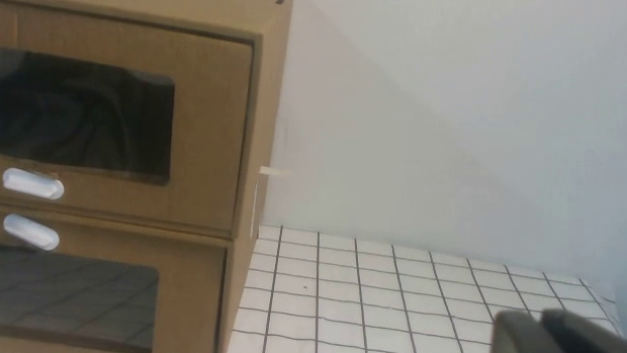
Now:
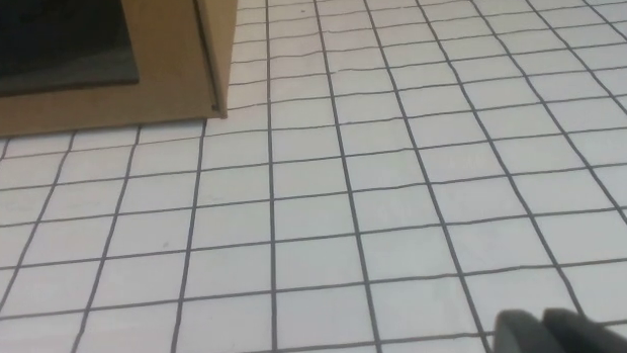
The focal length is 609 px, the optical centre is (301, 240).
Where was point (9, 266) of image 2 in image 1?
out of view
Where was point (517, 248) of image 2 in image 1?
out of view
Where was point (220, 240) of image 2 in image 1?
out of view
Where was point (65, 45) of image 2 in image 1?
[96, 312]
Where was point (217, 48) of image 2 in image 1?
[227, 338]
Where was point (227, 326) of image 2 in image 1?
out of view
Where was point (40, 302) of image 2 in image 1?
out of view
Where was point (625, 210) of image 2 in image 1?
out of view
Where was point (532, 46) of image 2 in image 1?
out of view
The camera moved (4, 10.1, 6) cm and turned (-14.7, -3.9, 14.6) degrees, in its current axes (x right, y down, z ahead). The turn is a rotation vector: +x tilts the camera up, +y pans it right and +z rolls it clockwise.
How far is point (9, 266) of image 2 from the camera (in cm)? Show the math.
Same point in image 1: out of view, so can't triangulate
Depth ≈ 35.2 cm
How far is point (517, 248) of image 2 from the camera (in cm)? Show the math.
Same point in image 1: out of view, so can't triangulate
Depth ≈ 33.8 cm
